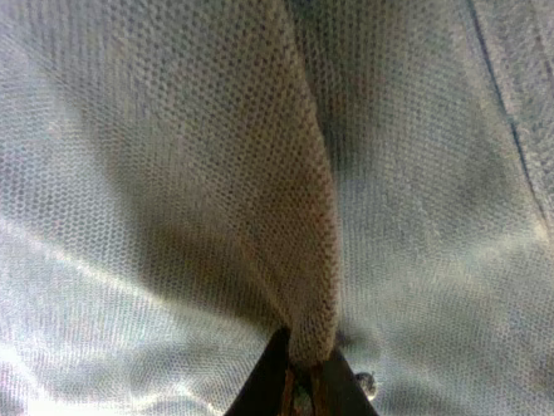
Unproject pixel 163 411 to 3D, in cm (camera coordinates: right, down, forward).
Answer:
(-3.2, 5.9, 11.9)

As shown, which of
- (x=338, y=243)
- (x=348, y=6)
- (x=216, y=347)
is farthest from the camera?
(x=216, y=347)

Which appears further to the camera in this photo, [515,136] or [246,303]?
[246,303]

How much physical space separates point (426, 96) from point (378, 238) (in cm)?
2.9

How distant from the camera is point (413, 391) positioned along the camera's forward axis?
0.347ft

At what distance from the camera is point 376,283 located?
8.7 cm

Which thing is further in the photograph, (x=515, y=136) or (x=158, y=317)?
(x=158, y=317)

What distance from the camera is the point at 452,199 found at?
0.075 m

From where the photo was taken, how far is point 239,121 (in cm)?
6.8

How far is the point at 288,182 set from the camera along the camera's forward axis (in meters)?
0.074

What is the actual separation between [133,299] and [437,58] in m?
0.080

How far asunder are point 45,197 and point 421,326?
3.36 inches

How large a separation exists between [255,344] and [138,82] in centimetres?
6.6

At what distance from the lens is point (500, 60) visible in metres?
0.061

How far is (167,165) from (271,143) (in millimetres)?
20

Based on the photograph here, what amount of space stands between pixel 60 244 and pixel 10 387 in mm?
65

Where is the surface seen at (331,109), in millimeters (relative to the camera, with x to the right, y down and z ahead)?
(9, -16, 68)

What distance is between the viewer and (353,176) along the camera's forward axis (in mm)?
74

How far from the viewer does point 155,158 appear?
7.5 cm

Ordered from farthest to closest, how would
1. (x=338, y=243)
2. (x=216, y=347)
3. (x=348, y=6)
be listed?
(x=216, y=347) > (x=338, y=243) > (x=348, y=6)

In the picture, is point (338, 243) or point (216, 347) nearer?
point (338, 243)

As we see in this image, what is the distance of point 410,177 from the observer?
73 millimetres

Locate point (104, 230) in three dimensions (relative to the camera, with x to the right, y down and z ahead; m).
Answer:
(-0.035, 0.005, 0.084)
